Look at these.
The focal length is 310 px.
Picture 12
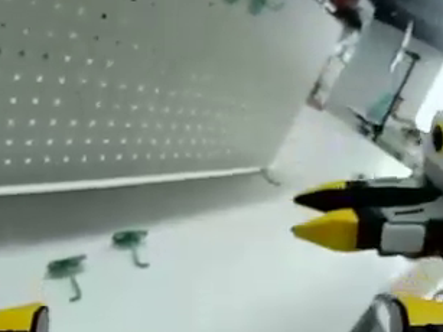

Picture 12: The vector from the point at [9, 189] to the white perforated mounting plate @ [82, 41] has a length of 0.20 m.
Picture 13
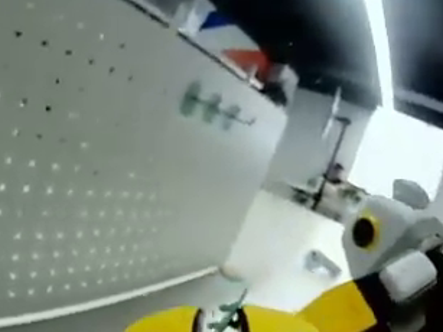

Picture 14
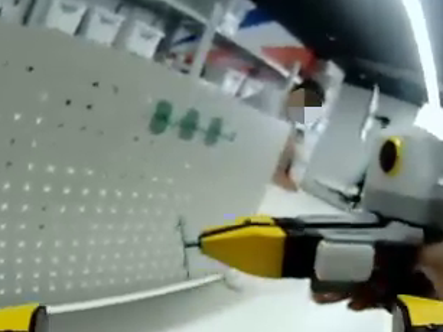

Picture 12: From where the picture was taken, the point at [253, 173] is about 0.67 m away.
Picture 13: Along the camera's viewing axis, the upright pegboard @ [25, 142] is 0.23 m out.
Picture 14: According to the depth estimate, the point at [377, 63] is 4.44 m from the camera.
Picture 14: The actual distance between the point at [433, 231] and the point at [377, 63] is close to 5.23 m.
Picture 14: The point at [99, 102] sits 0.32 m from the camera.
